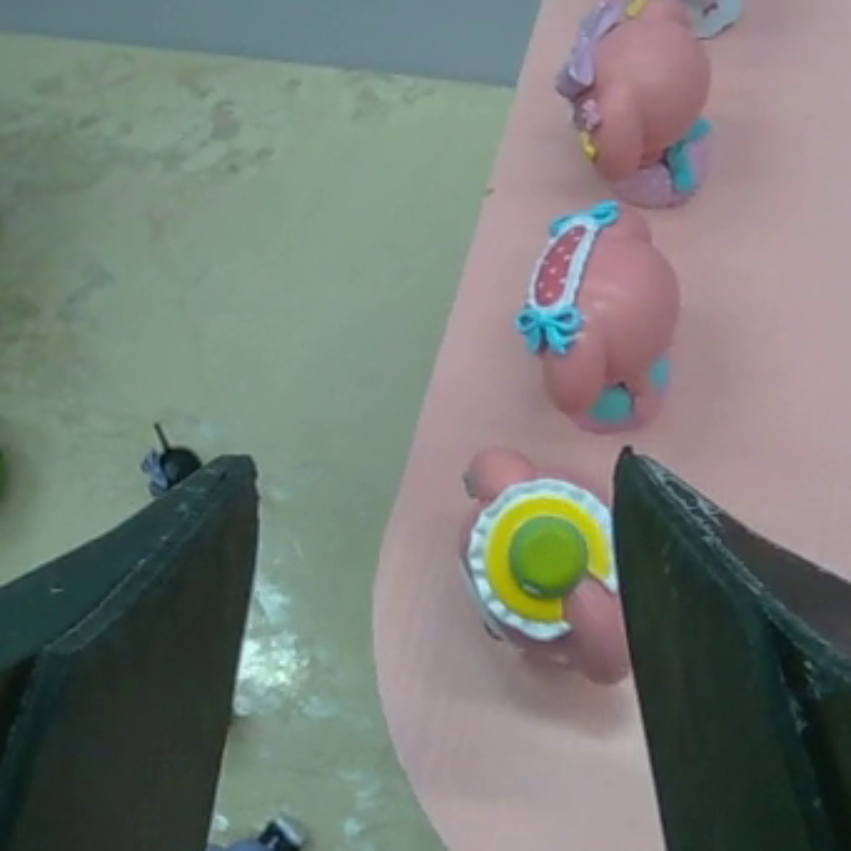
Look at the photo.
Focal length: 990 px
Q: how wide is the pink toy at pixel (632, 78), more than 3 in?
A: no
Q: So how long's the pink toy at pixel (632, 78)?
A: about 2.5 in
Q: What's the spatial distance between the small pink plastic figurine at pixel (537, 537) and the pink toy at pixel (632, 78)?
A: about 5.4 in
